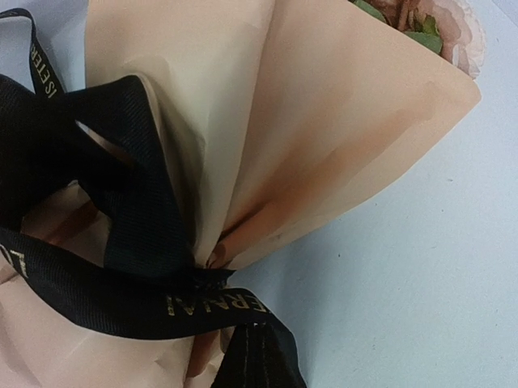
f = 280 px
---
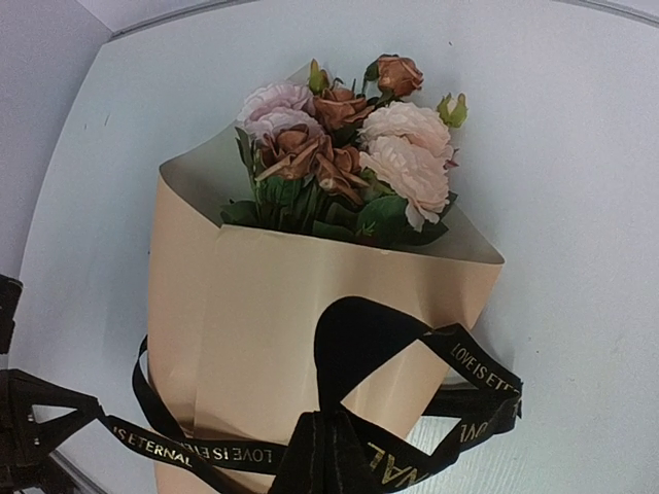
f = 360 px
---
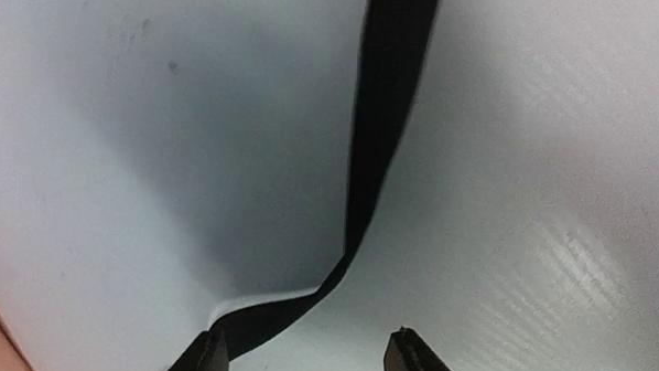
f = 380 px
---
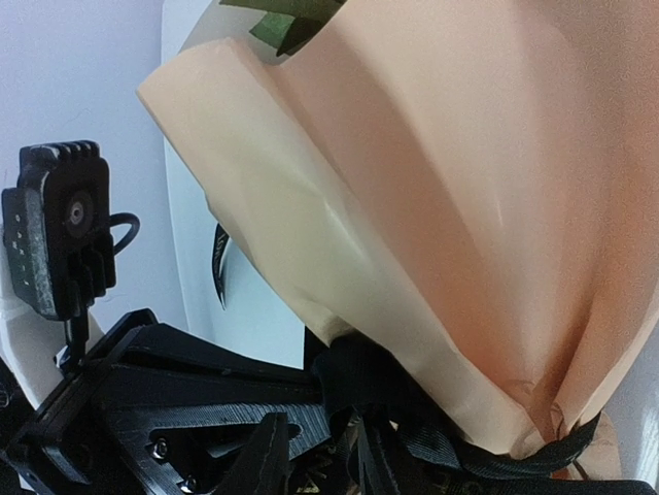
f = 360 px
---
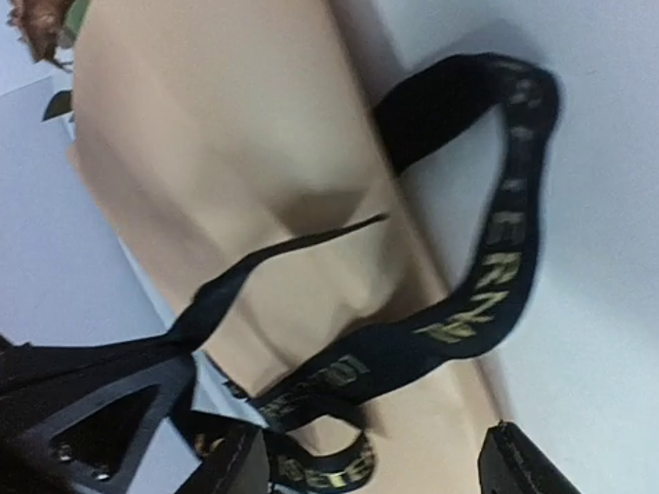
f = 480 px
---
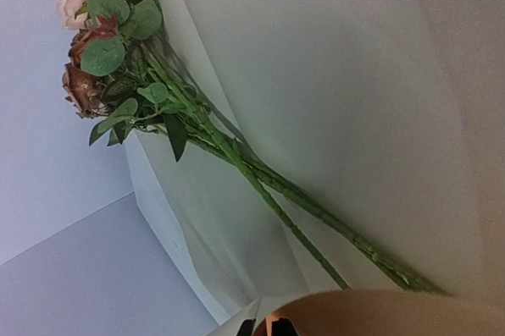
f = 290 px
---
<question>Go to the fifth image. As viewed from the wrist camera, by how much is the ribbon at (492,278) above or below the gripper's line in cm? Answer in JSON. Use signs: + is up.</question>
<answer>{"up_cm": 3.1}</answer>
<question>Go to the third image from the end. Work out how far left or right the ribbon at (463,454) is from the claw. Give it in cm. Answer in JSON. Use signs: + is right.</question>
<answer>{"right_cm": 3.5}</answer>
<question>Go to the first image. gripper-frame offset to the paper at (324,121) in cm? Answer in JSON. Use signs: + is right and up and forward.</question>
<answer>{"right_cm": 3.0, "up_cm": 6.4, "forward_cm": 6.0}</answer>
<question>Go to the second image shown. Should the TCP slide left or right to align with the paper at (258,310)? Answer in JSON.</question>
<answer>{"result": "left"}</answer>
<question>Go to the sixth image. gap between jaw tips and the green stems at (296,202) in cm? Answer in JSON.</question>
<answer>{"result_cm": 8.5}</answer>
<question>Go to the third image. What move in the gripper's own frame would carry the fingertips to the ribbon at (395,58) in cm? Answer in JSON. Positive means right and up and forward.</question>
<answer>{"right_cm": 2.2, "up_cm": 6.8, "forward_cm": 3.6}</answer>
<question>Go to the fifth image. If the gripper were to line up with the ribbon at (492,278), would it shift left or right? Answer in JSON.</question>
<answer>{"result": "right"}</answer>
